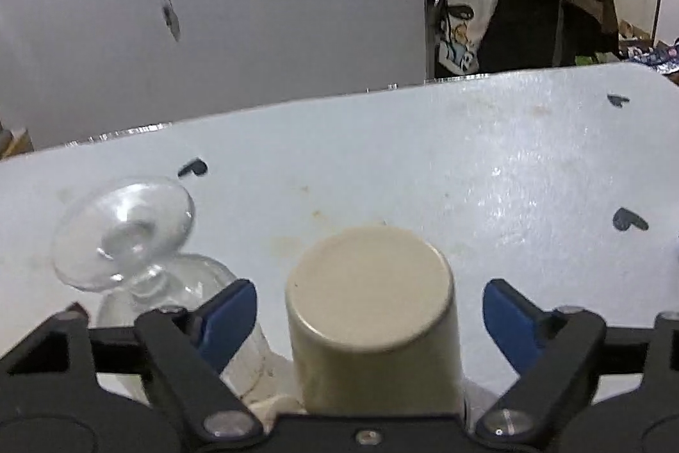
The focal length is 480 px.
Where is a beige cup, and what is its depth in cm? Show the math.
Pixel: (371, 295)
Edge pixels: (289, 330), (456, 316)
Apparent size = √((456 − 289)² + (330 − 316)²) = 168 px
Physical size ≈ 5.1 cm
Depth = focal length × physical size ÷ apparent size = 480 × 5.1 ÷ 168 = 14.6 cm
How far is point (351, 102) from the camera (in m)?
0.463
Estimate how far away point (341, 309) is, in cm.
14.0
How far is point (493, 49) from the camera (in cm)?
104.8
